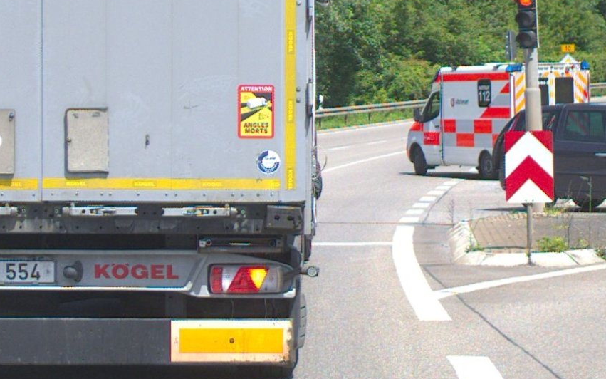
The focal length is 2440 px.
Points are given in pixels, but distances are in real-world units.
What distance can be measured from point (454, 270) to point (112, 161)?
13.1 meters

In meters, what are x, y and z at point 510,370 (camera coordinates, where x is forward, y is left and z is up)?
(14.91, -1.26, -1.10)

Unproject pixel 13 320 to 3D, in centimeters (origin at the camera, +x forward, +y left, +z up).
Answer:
(1245, 148, -67)

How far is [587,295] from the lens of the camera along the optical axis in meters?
21.4

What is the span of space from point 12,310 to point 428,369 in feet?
11.0

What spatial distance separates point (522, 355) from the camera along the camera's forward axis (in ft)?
52.3

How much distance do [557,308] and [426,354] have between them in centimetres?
429

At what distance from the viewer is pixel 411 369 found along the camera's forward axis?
14915 mm

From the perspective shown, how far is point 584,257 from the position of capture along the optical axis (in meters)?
25.2

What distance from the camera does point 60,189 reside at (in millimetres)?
11440

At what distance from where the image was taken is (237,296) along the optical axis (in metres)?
14.1

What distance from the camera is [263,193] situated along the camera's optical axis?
1138 cm

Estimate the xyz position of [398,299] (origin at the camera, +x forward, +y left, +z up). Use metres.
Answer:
(20.57, -0.80, -0.92)

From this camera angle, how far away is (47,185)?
1139 centimetres

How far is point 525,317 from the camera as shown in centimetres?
1912
